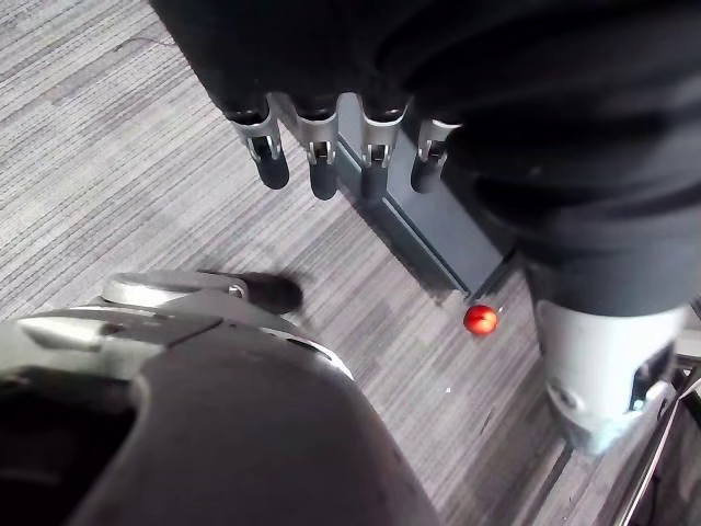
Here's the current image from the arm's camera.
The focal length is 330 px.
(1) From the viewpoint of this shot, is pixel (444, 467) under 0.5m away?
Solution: no
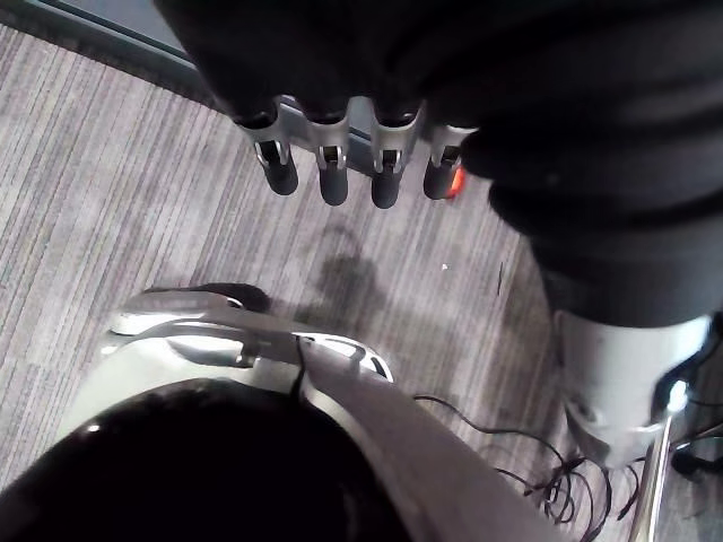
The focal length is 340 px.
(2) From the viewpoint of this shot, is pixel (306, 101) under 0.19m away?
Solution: yes
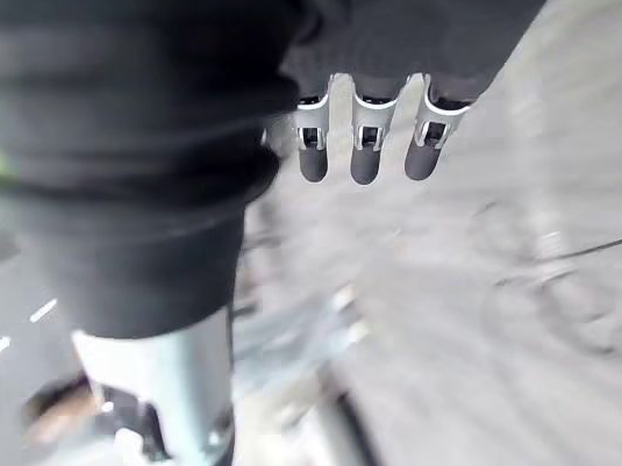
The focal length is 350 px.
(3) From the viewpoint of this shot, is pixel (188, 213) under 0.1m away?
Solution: yes
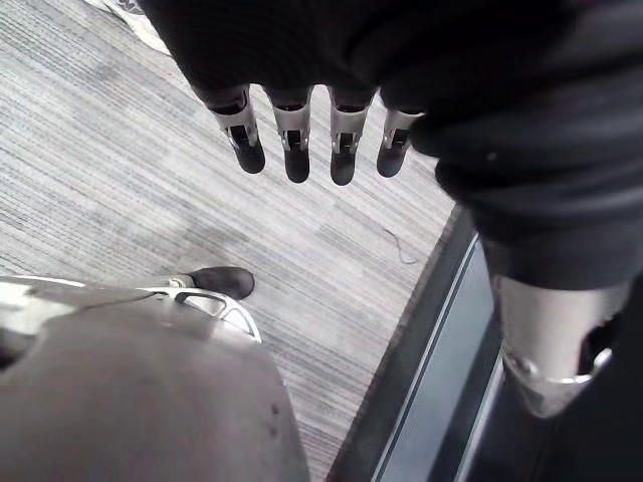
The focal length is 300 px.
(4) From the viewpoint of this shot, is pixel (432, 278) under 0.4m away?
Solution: no
